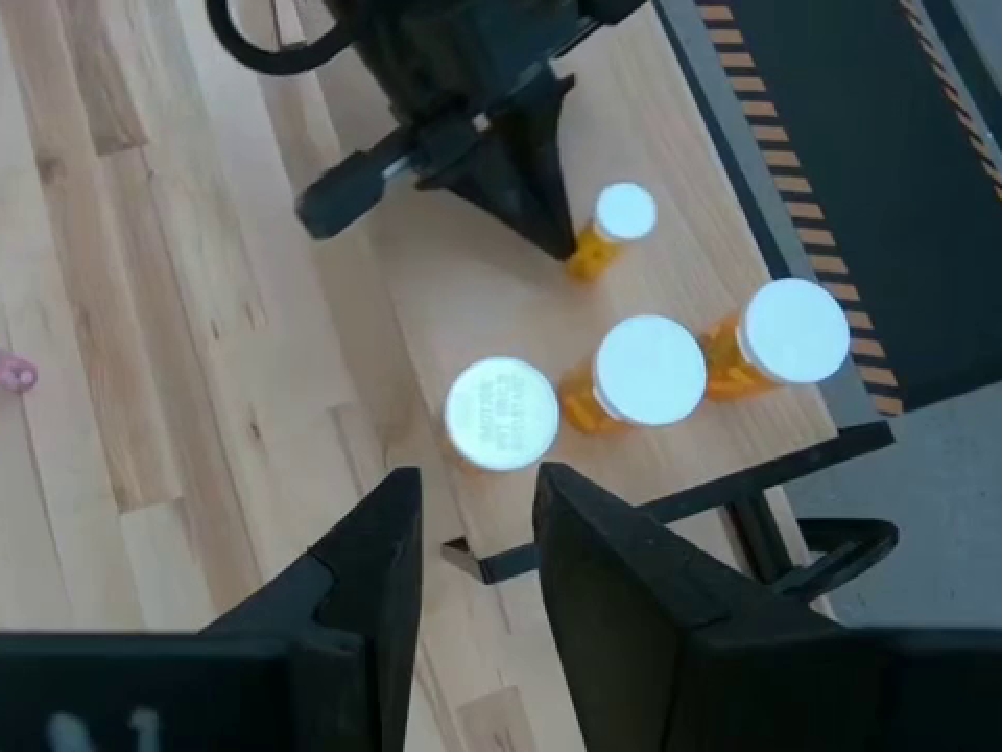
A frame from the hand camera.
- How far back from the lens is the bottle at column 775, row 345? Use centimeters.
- 27.9 centimeters.
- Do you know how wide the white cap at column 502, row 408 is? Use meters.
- 0.044 meters.
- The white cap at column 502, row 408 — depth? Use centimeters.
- 26.7 centimeters.
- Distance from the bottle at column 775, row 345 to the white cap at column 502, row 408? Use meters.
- 0.118 meters.
